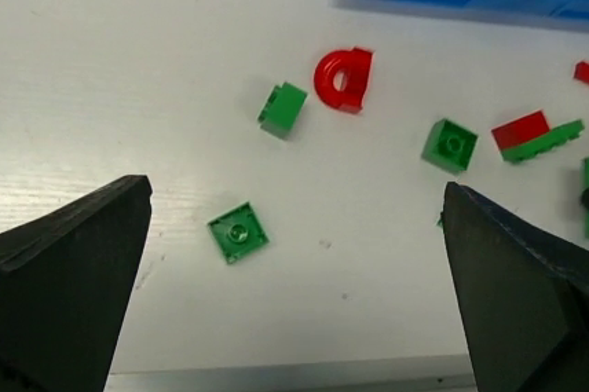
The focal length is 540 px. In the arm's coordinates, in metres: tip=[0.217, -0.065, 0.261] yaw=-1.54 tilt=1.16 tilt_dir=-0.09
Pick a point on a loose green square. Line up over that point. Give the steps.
Loose green square: pixel (238, 233)
Going straight down, the gripper lands at: (218, 241)
Gap right in the image ≈ 0.014 m
Gap up in the image ≈ 0.007 m
Image right, in the arm's axes = (cos(yaw), sin(yaw)) = (cos(-1.54), sin(-1.54)) = (0.031, -1.000)
Image up, in the arm's axes = (-sin(yaw), cos(yaw)) = (1.000, 0.031)
Move = gap right · image right + gap up · image up = 0.014 · (0.031, -1.000) + 0.007 · (1.000, 0.031) = (0.007, -0.014) m
New position = tip + move = (0.217, -0.065) + (0.007, -0.014) = (0.224, -0.079) m
Length of the move = √(0.007² + (-0.014)²) = 0.016 m
Lined up before the move (within 0.02 m)? 0.016 < 0.02, so yes
